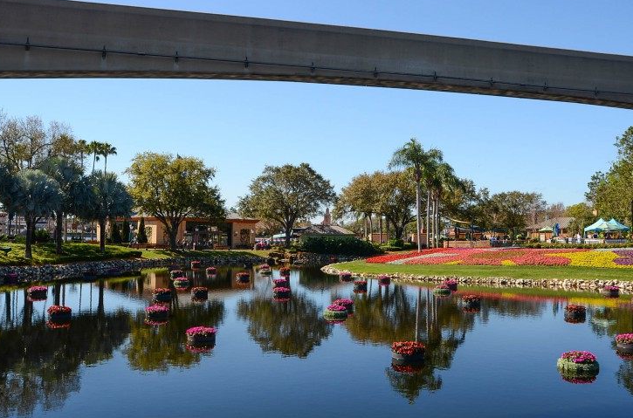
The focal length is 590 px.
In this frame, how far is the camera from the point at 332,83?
14193mm

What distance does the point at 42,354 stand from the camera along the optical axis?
1896 cm

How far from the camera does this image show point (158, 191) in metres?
76.7

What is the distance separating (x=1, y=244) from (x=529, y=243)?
5281 cm

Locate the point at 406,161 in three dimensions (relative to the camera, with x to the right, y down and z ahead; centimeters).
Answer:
(1093, -583, 7101)

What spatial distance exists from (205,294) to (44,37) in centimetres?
2300

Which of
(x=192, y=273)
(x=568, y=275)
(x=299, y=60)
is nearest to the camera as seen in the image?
(x=299, y=60)

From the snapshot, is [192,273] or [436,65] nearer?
[436,65]

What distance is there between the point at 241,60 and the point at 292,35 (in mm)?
1415

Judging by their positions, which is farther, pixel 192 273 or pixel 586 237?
pixel 586 237

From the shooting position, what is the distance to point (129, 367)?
17211 mm

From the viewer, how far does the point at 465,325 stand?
23.9 metres

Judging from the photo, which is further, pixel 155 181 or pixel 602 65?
pixel 155 181

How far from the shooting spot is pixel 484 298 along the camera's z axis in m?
32.3

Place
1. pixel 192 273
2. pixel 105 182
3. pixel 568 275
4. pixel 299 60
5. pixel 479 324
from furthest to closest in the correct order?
pixel 105 182 > pixel 192 273 > pixel 568 275 > pixel 479 324 > pixel 299 60

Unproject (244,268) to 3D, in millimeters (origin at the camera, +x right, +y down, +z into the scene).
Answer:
(-7570, 6287, 63244)

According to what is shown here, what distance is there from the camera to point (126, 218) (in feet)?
256

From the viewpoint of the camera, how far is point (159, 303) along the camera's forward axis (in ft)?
104

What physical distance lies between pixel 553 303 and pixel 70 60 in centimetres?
2580

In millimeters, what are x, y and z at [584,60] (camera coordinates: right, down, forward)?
(7056, -3905, 15117)

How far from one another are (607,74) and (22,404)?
16.5 meters

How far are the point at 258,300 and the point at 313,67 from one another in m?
21.5

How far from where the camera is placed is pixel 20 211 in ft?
171
